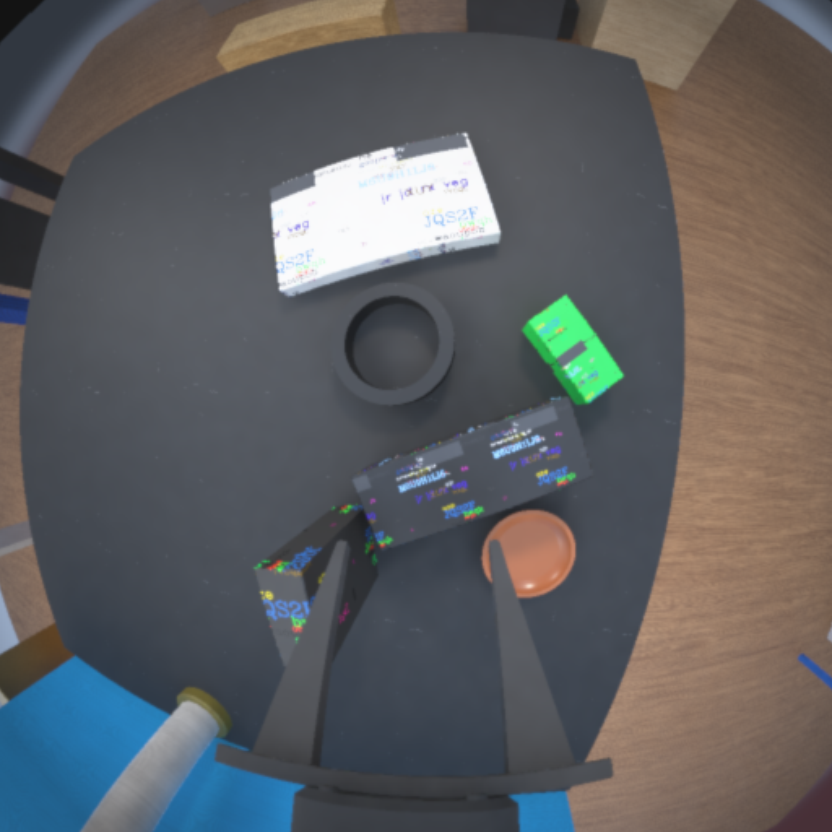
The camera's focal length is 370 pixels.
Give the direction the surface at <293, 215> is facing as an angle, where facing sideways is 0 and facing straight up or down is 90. 90°
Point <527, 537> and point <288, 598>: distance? 20.4 cm
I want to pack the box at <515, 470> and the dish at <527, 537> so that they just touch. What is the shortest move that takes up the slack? 1.9 cm
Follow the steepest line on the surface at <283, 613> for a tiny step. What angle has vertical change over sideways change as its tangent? 0°
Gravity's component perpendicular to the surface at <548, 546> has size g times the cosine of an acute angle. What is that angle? 0°
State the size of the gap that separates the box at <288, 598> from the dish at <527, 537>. 9.5 cm
